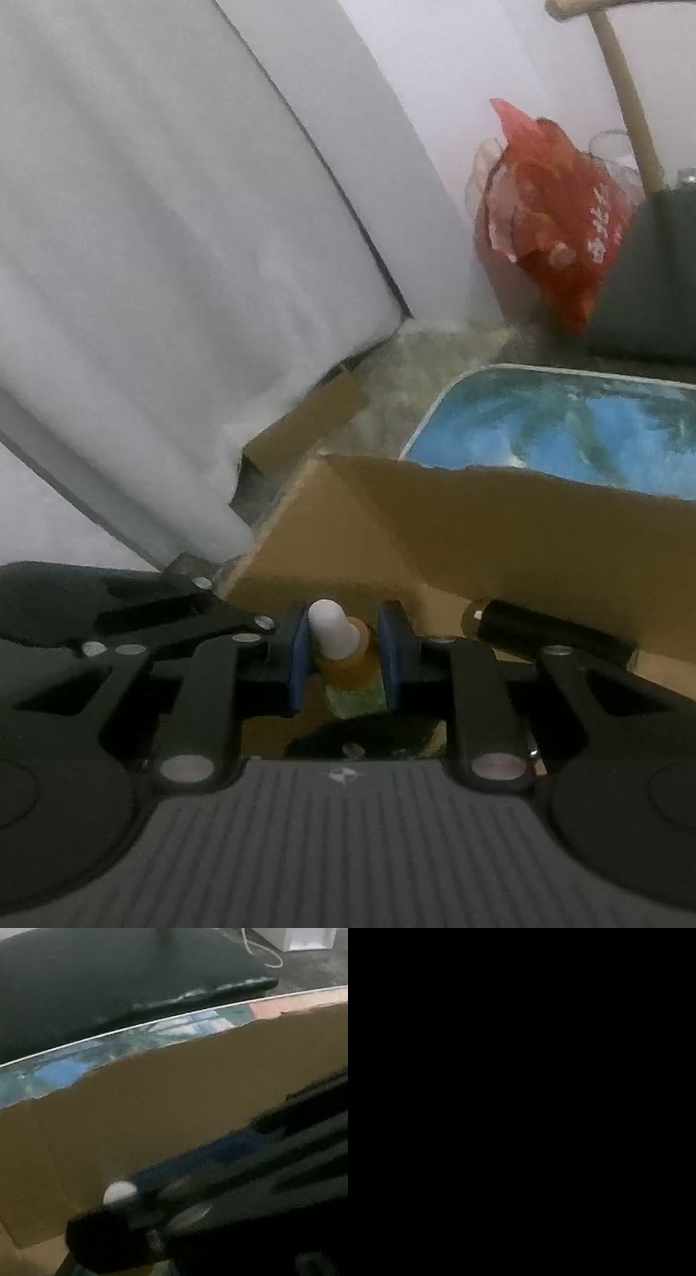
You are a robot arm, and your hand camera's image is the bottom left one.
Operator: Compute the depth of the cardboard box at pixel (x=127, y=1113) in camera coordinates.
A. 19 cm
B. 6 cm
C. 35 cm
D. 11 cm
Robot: A
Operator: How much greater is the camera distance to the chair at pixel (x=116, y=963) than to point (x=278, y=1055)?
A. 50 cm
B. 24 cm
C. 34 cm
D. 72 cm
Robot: C
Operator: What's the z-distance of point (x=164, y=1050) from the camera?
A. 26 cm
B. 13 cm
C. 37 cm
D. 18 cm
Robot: D
